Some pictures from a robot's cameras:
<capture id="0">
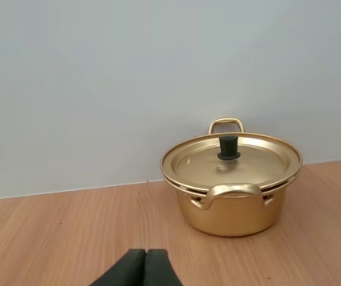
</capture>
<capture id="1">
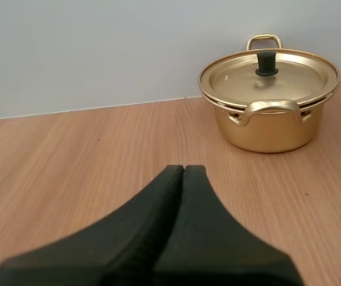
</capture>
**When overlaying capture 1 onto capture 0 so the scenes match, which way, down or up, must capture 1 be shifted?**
down

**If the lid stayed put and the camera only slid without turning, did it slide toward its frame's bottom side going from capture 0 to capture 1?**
yes

